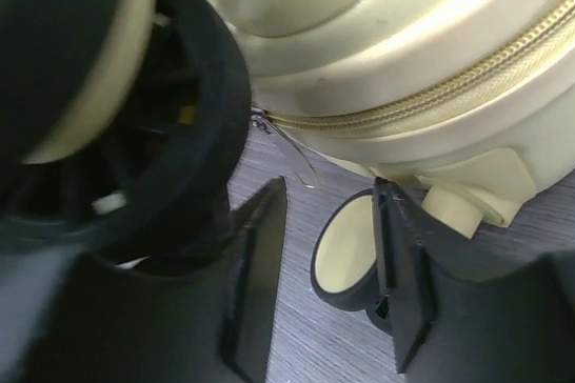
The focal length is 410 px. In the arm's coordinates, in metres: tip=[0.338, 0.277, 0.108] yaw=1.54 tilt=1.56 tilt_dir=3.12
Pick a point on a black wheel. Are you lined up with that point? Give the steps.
Black wheel: pixel (344, 282)
Where the gripper would land if it went straight down: (375, 229)
Error right in the image ≈ -0.015 m
Error up in the image ≈ -0.018 m
Image right, in the arm's axes = (cos(yaw), sin(yaw)) = (cos(1.54), sin(1.54)) = (0.031, 1.000)
Image up, in the arm's axes = (-sin(yaw), cos(yaw)) = (-1.000, 0.031)
Move = error right * image right + error up * image up = -0.015 * (0.031, 1.000) + (-0.018) * (-1.000, 0.031) = (0.018, -0.016) m
New position = tip + move = (0.338, 0.277) + (0.018, -0.016) = (0.356, 0.261) m
Distance to move = sqrt(0.018^2 + (-0.016)^2) = 0.024 m
Lined up (within 0.02 m)? 0.024 >= 0.02, so no
